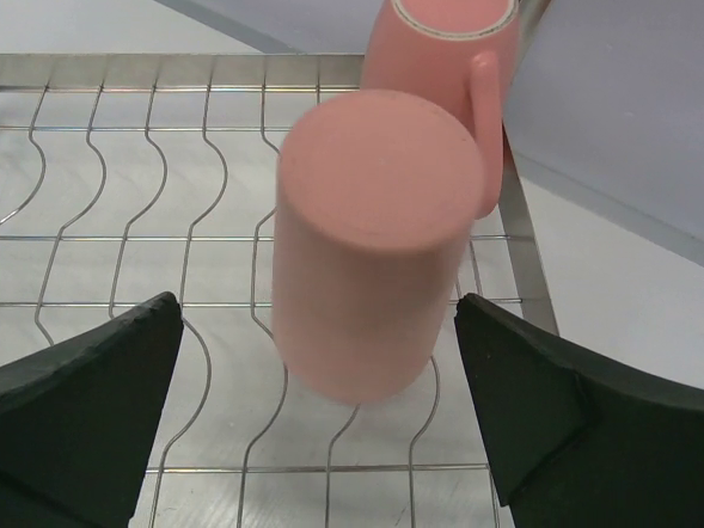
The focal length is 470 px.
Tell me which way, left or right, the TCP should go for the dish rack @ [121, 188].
Left

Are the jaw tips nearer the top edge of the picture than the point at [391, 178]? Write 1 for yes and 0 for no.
0

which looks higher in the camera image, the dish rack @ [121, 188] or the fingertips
The dish rack @ [121, 188]

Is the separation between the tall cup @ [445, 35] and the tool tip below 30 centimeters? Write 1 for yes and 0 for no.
1

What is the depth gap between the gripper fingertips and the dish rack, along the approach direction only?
16.4 centimeters

